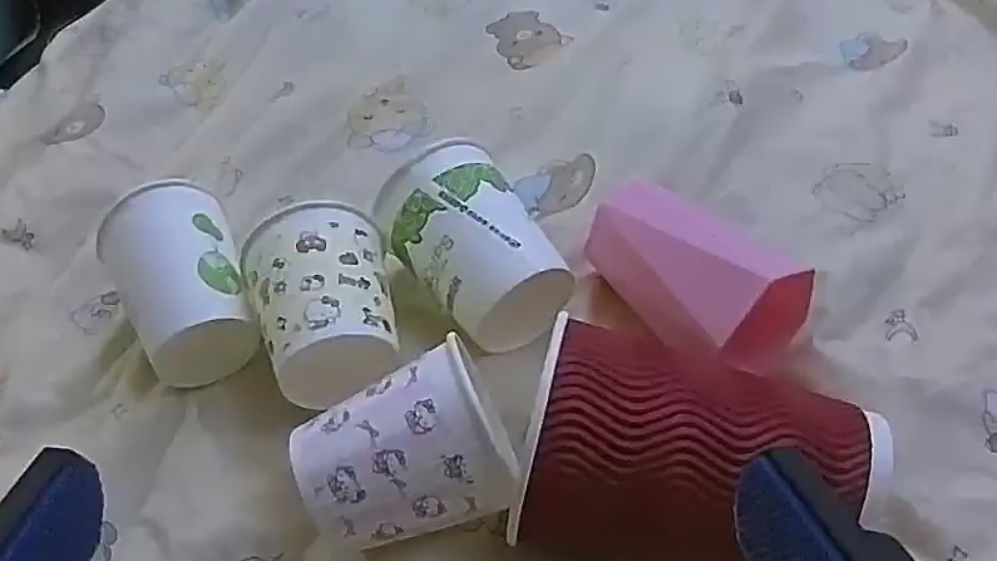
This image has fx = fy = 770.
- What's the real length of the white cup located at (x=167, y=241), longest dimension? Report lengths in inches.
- About 4.0 in, I think.
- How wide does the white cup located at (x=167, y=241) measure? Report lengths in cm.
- Looks like 5.8 cm.
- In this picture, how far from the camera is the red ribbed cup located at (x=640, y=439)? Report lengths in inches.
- Somewhere near 9.2 in.
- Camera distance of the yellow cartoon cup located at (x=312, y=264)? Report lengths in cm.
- The yellow cartoon cup located at (x=312, y=264) sits about 32.8 cm away.
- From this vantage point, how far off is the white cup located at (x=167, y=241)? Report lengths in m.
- The depth is 0.349 m.
